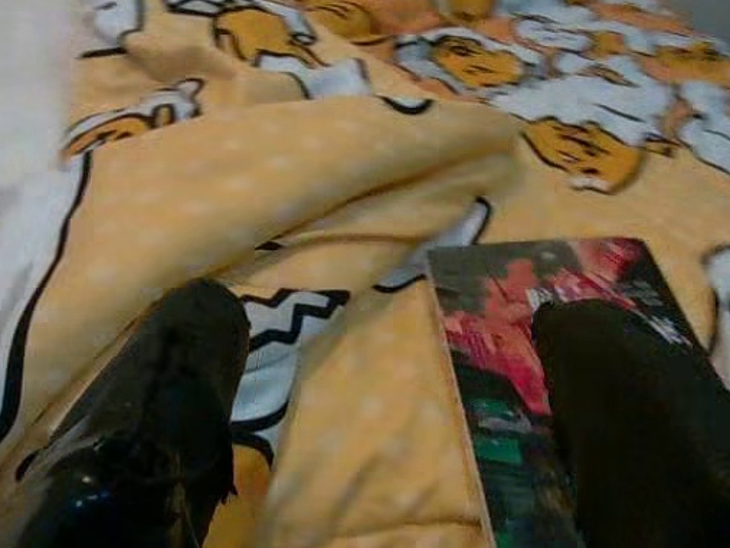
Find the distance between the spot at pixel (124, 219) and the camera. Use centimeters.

27.9 centimeters

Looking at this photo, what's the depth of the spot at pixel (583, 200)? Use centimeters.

44.0 centimeters

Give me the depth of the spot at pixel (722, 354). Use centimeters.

33.5 centimeters

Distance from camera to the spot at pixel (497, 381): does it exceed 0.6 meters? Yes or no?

No

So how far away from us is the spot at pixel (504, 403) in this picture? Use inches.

11.7 inches

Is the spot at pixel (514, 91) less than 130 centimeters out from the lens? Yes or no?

Yes

